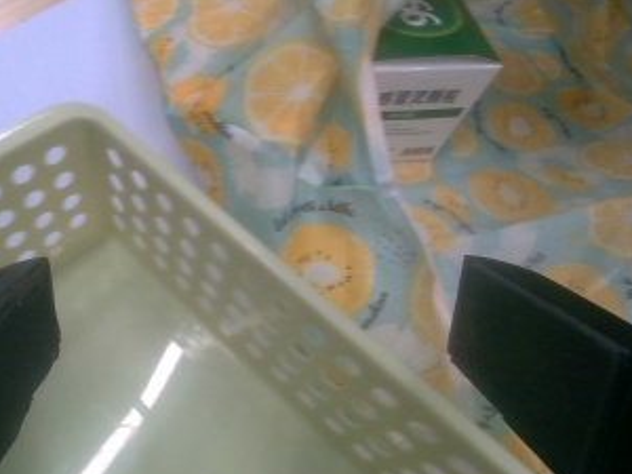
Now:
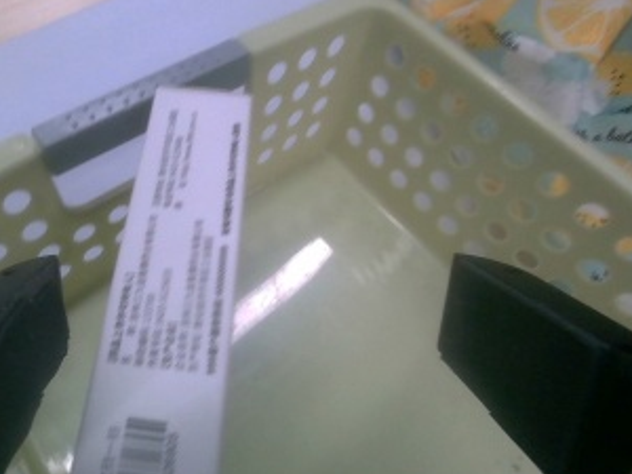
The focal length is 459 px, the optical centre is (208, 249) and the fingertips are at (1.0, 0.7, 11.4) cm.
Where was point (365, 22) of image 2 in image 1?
[76, 131]
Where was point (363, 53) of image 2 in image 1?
[91, 155]
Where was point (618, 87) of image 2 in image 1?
[333, 159]
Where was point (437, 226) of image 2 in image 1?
[200, 304]
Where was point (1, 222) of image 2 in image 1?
out of view
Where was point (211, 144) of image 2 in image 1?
out of view
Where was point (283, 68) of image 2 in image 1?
out of view
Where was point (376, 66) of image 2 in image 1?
[106, 165]
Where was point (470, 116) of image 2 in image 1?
[181, 217]
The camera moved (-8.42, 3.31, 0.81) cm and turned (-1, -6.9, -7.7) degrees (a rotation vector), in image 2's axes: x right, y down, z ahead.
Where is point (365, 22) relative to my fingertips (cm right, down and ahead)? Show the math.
In image 1: (76, 131)
Lens distortion: small
Without the rotation = (76, 131) rotated by (1, 6.9, 7.7) degrees = (150, 113)
Shift in x = 150 - 365 = -215 px
Pixels from centre = 150 - 208 = -58 px
Depth = (focal length × move right - pixels from centre × move ahead) / shift = (459 × (-8.42) - (-58) × 0.81) / (-215) = (-3864.78 - (-46.98)) / (-215) = -3817.8 / (-215) = 17.8 cm
Right of the camera = (x - centre x) × depth / focal length = (365 - 208) × 17.8 / 459 = 6.1 cm
Down from the camera = (y - centre y) × depth / focal length = (22 - 249) × 17.8 / 459 = -8.8 cm
Offset = (right, down, depth) - fingertips = (6.1, -8.8, 17.8) - (1.0, 0.7, 11.4) = (5.1, -9.5, 6.4) cm
Between the fingers? no
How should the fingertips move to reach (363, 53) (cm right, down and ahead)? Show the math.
In image 1: (91, 155)
Lens distortion: small
Without the rotation = (91, 155) rotated by (1, 6.9, 7.7) degrees = (162, 138)
Shift in x = 162 - 363 = -201 px
Pixels from centre = 162 - 208 = -46 px
Depth = (focal length × move right - pixels from centre × move ahead) / shift = (459 × (-8.42) - (-46) × 0.81) / (-201) = (-3864.78 - (-37.26)) / (-201) = -3827.52 / (-201) = 19.0 cm
Right of the camera = (x - centre x) × depth / focal length = (363 - 208) × 19.0 / 459 = 6.4 cm
Down from the camera = (y - centre y) × depth / focal length = (53 - 249) × 19.0 / 459 = -8.1 cm
Offset = (right, down, depth) - fingertips = (6.4, -8.1, 19.0) - (1.0, 0.7, 11.4) = (5.4, -8.8, 7.6) cm
Between the fingers? no
